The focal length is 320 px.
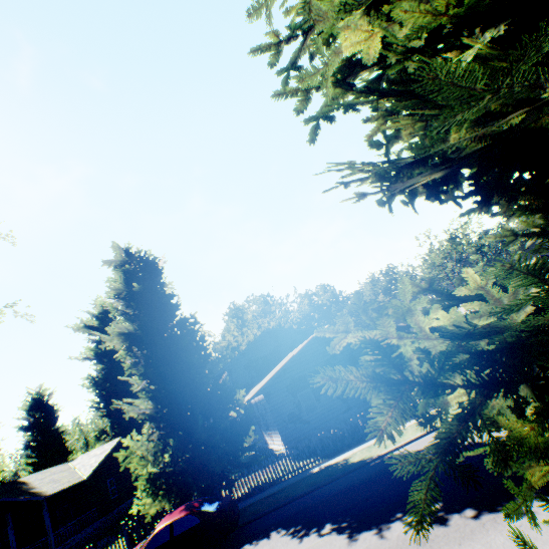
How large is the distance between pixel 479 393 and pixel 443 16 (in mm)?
2418

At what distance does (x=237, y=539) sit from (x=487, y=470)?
9029 millimetres

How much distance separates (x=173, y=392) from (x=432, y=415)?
16562 mm

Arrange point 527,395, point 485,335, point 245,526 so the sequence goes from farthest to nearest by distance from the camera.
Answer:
point 245,526 > point 527,395 > point 485,335

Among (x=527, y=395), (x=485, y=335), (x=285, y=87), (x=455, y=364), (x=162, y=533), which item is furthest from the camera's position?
(x=162, y=533)

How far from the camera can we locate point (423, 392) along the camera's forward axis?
5.65 feet

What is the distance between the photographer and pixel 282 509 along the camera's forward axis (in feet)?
40.4

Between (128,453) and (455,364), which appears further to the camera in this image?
(128,453)

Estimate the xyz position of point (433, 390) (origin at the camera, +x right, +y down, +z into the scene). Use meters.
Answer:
(0.88, 0.65, 1.72)

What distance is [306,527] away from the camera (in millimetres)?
9774

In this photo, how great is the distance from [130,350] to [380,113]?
18.3 metres

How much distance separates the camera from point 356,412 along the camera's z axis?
21339 millimetres

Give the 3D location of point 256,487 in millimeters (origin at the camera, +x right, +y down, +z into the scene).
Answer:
(-919, 10959, 15983)

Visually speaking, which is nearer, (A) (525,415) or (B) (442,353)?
(B) (442,353)

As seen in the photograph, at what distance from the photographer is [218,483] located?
1531cm

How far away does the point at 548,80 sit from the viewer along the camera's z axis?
1223 millimetres

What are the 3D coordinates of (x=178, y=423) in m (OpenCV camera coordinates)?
(-5.08, 7.91, 16.76)

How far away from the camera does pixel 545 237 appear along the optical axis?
10.6 feet

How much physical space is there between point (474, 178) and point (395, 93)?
1.19m

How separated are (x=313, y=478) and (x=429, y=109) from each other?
598 inches

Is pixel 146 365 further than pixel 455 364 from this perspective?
Yes

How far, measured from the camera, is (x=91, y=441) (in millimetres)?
36037

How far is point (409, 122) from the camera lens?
111 inches
